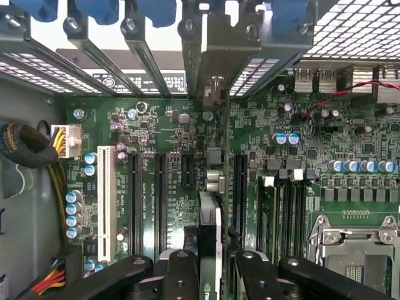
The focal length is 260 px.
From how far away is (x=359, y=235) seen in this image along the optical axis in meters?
0.201

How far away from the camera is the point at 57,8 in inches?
3.36

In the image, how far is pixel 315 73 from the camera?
18.8cm

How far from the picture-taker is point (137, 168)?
19.8 cm

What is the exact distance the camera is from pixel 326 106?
200 mm

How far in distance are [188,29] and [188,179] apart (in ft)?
0.413

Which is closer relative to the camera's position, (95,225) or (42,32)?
(42,32)

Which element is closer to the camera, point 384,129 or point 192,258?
point 192,258

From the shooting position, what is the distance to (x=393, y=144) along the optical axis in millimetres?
203

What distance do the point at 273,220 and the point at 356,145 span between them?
0.293 feet

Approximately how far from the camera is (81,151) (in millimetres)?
197

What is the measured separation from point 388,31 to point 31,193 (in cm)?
22.4

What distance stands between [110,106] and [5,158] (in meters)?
0.079

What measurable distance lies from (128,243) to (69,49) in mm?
149

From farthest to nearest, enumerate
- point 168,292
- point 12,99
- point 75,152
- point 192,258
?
point 75,152
point 12,99
point 192,258
point 168,292

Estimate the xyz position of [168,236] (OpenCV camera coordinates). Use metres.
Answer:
(-0.025, 0.069, 0.201)

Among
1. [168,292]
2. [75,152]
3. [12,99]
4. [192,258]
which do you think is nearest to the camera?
[168,292]

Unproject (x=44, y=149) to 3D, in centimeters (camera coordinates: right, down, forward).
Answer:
(-9.6, -0.1, 15.6)

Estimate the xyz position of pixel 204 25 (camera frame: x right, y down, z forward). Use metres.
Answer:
(0.002, -0.044, 0.091)

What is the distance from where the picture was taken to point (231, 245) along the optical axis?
125 millimetres

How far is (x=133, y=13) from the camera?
8.7 cm

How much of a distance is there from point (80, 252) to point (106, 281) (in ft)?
0.426

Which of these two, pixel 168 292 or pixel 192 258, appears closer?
pixel 168 292
